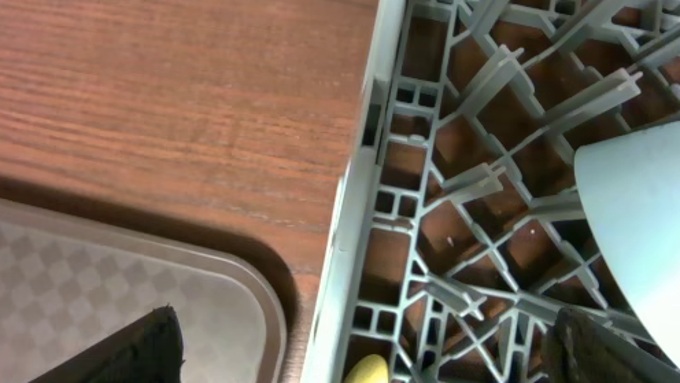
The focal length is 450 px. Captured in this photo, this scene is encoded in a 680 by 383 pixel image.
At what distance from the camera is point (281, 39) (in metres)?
0.286

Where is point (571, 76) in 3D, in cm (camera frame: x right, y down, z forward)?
(14.5, -7.2, 27.0)

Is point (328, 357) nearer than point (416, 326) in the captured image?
Yes

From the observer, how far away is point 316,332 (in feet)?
0.569

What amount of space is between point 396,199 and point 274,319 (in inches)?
3.93

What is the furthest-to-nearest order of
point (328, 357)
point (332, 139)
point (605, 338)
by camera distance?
point (332, 139) → point (328, 357) → point (605, 338)

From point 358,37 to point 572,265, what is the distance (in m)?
0.189

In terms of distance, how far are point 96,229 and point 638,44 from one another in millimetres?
347

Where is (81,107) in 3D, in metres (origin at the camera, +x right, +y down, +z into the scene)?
(-0.162, -0.052, 0.283)

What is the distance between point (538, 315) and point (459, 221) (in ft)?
0.221

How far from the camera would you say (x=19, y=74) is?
28.6 centimetres

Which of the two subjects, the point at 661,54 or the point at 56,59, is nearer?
the point at 661,54

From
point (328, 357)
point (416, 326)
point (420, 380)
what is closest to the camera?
point (328, 357)

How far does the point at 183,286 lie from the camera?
0.269 metres

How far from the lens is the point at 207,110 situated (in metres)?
0.282

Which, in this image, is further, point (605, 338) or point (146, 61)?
point (146, 61)

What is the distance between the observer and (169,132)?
0.921ft

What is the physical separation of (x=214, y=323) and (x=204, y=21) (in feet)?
0.620

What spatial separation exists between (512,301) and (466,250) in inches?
1.47

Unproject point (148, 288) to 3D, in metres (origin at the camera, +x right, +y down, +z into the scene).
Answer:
(-0.113, 0.058, 0.269)

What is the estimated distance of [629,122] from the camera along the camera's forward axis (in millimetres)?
265

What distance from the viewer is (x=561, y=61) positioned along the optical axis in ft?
0.886

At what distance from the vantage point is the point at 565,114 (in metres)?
0.235
